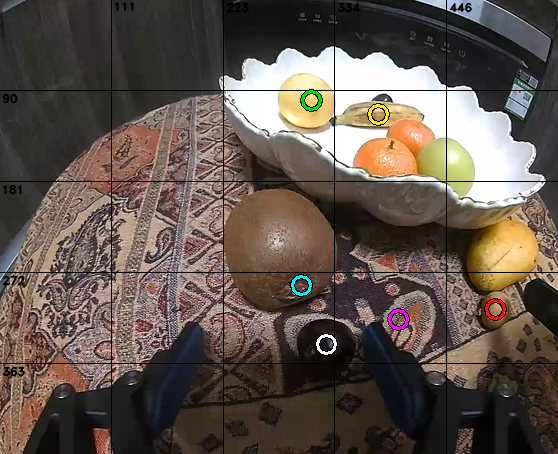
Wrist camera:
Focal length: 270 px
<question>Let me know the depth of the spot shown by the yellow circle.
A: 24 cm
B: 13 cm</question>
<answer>A</answer>
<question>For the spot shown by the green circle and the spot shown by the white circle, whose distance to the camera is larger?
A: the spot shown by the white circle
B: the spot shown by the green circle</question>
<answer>B</answer>
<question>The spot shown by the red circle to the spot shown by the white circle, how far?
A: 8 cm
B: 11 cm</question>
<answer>B</answer>
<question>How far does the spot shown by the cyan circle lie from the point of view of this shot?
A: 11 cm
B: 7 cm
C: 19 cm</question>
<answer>A</answer>
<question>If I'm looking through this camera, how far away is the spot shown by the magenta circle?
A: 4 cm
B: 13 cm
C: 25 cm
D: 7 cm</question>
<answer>B</answer>
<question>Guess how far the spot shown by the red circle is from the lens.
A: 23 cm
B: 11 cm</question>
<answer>B</answer>
